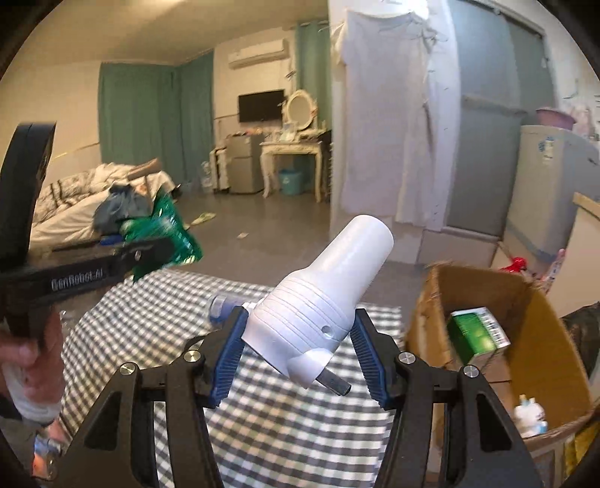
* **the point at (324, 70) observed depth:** 225 cm
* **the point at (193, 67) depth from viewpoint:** 273 cm
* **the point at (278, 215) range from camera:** 229 cm
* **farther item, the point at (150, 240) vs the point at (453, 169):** the point at (453, 169)
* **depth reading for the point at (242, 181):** 299 cm
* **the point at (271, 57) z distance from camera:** 232 cm
